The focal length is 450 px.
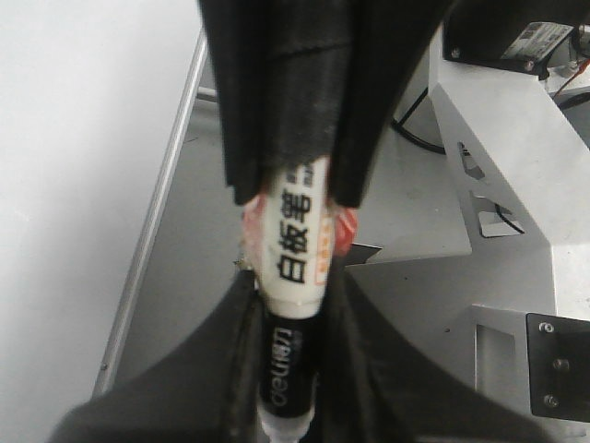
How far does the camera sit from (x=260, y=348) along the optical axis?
0.361 feet

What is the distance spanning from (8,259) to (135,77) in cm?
19.0

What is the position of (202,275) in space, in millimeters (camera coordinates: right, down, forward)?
(-221, 176, 1072)

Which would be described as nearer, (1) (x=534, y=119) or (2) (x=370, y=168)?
(2) (x=370, y=168)

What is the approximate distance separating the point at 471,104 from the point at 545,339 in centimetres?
21.8

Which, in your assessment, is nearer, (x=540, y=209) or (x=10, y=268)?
(x=10, y=268)

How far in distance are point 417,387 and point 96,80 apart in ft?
1.20

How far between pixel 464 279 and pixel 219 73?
555 millimetres

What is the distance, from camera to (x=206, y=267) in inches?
42.50

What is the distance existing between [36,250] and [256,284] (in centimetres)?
27.6

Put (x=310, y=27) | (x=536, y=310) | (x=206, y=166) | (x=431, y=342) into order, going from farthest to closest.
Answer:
(x=206, y=166) > (x=431, y=342) > (x=536, y=310) > (x=310, y=27)

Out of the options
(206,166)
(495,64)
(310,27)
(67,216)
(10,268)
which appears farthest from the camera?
(206,166)

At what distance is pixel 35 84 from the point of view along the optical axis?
0.32 meters

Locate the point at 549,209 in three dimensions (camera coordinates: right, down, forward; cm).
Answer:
(25.9, 0.8, 46.4)

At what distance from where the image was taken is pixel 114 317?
0.39 meters

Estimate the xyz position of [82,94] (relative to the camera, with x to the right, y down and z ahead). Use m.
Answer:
(-0.166, -0.083, 0.354)

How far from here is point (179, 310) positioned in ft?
3.40

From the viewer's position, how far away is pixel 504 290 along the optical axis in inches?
20.27

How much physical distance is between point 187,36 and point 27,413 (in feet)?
1.19

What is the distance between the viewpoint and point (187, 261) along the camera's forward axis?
3.531 ft

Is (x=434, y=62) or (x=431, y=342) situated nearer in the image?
(x=434, y=62)

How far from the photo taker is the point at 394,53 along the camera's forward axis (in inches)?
3.13

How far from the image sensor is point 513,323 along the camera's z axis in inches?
15.09
